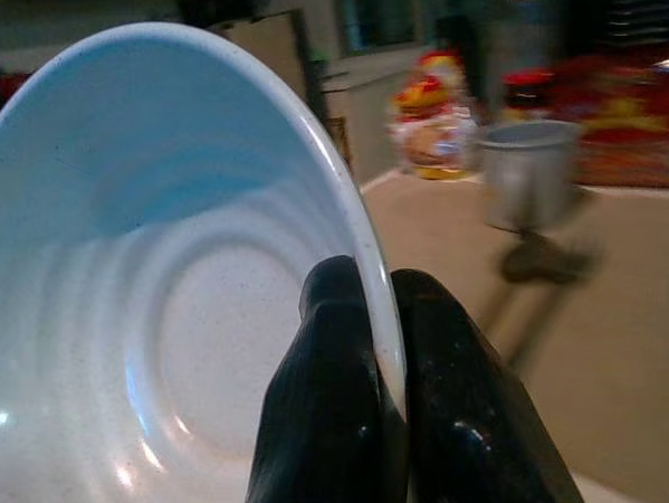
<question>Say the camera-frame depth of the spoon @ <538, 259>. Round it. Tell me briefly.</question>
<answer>The spoon @ <538, 259> is at a depth of 14 in.</answer>
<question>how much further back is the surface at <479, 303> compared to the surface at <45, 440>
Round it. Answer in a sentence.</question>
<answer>The depth gap between the surface at <45, 440> and the farther surface at <479, 303> is 7 in.</answer>
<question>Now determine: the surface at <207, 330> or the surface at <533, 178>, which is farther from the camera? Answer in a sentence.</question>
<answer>As for the surface at <207, 330> and the surface at <533, 178>, the farther away is the surface at <533, 178>.</answer>
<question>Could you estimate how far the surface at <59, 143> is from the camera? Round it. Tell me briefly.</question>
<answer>The surface at <59, 143> sits 5 in from the camera.</answer>
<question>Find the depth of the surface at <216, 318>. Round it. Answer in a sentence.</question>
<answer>The distance between the lens and the surface at <216, 318> is 5 in.</answer>
